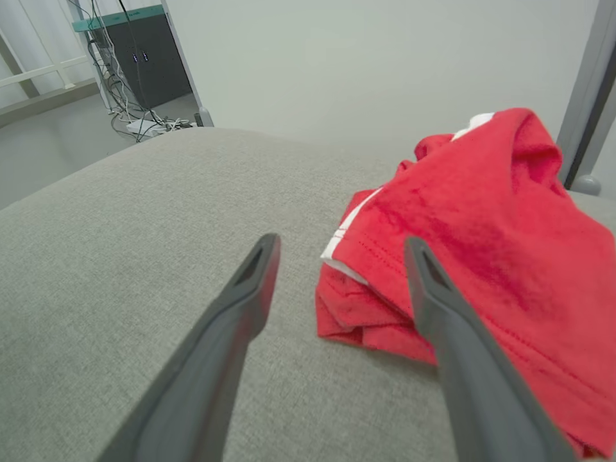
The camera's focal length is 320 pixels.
<question>Report the depth value at the surface at <18, 264>.</question>
<answer>Approximately 28.9 cm.</answer>
<question>Please determine how far apart the surface at <18, 264> and the surface at <313, 362> are.</question>
<answer>Approximately 28.0 cm.</answer>
<question>does the surface at <108, 83> sit further than 100 cm away from the lens
Write 1 for yes and 0 for no.</question>
<answer>1</answer>
<question>What is the depth value of the surface at <272, 376>?</question>
<answer>Approximately 16.8 cm.</answer>
<question>Depth estimate for the surface at <184, 392>, please.</question>
<answer>Approximately 6.1 cm.</answer>
<question>Is the surface at <246, 326> farther from the camera than the surface at <313, 362>, or is it the other way around?</question>
<answer>The surface at <313, 362>.</answer>
<question>Could you estimate how far the surface at <89, 111> is from the camera?</question>
<answer>Approximately 199.6 cm.</answer>
